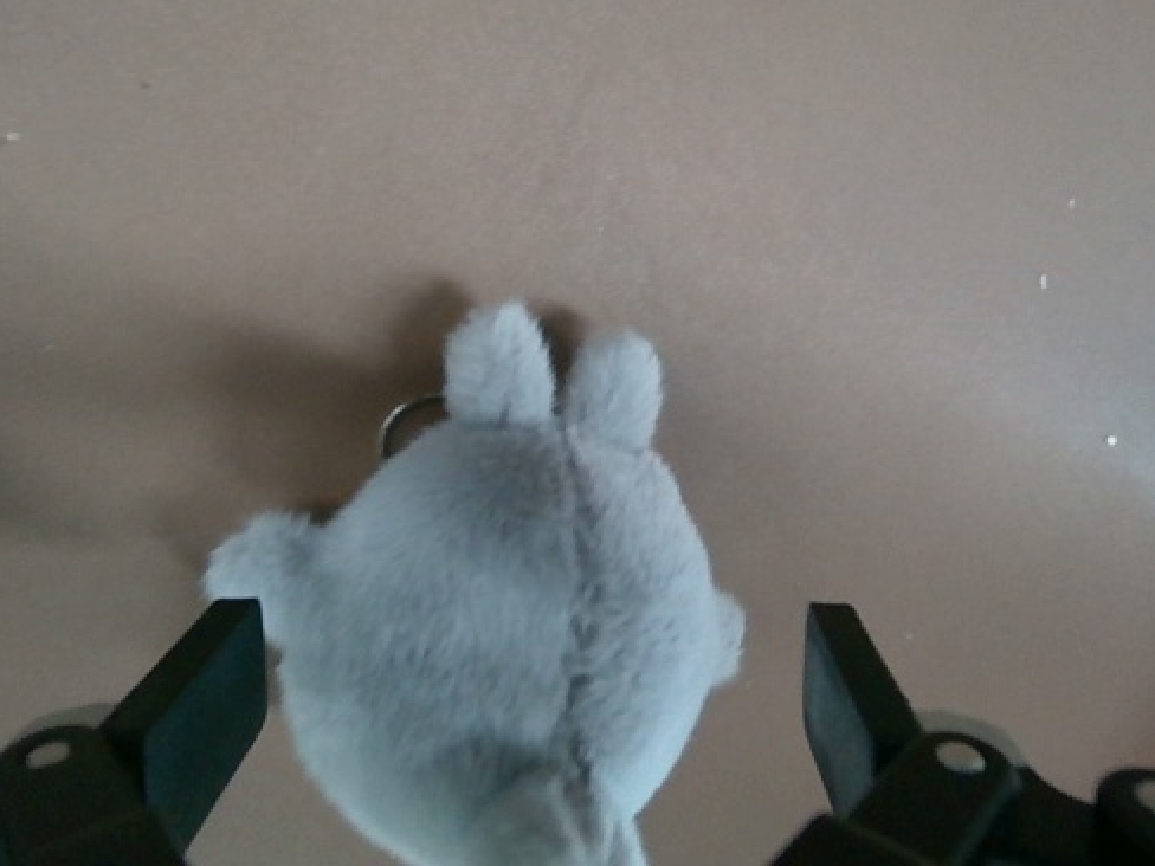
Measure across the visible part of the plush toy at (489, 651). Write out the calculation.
True size ≈ 8.7 cm
Edges: (329, 799), (674, 481)
Size in the image = √((674 - 329)² + (799 - 481)²) = 469 px
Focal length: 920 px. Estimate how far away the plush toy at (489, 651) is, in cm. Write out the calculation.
Distance from the camera = focal length × true size / size in the image = 920 × 8.7 / 469 = 17.1 cm
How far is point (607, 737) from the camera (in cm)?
15.6
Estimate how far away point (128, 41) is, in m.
0.169
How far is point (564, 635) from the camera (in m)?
0.159
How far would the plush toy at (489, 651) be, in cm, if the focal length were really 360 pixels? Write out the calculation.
Distance from the camera = focal length × true size / size in the image = 360 × 8.7 / 469 = 6.7 cm
